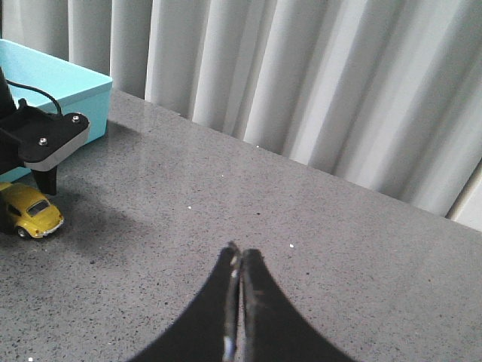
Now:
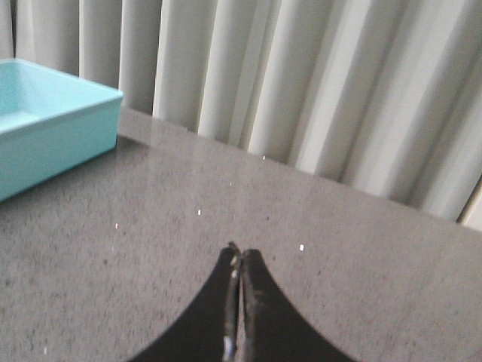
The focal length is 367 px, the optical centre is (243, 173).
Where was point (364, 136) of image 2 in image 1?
[359, 127]
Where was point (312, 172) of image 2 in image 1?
[305, 163]
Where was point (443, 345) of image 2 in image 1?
[425, 349]
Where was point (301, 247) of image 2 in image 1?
[291, 245]
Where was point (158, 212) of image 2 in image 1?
[147, 207]
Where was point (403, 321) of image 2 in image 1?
[388, 324]
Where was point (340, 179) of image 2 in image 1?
[333, 171]
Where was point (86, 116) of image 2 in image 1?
[73, 106]
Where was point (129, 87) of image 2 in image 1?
[120, 71]
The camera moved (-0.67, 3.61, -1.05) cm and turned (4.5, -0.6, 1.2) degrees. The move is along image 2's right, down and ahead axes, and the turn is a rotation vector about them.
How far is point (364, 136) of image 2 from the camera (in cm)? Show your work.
Match in image 1: (359, 127)
Lens distortion: small
With the camera's turn undone = (359, 127) rotated by (-4.5, 0.6, -1.2) degrees = (362, 154)
Disparity in y = 154 - 136 = 18 px
Pixels from centre = 154 - 173 = -19 px
Depth = (focal length * move down - pixels from centre * move ahead) / disparity = (367 * 3.61 - (-19) * (-1.05)) / 18 = (1324.87 - 19.95) / 18 = 1304.92 / 18 = 72.5 cm
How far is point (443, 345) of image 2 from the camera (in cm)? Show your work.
Match in image 1: (425, 349)
Lens distortion: small
With the camera's turn undone = (425, 349) rotated by (-4.5, 0.6, -1.2) degrees = (442, 383)
Disparity in y = 383 - 345 = 38 px
Pixels from centre = 383 - 173 = 210 px
Depth = (focal length * move down - pixels from centre * move ahead) / disparity = (367 * 3.61 - 210 * (-1.05)) / 38 = (1324.87 - (-220.5)) / 38 = 1545.37 / 38 = 40.7 cm
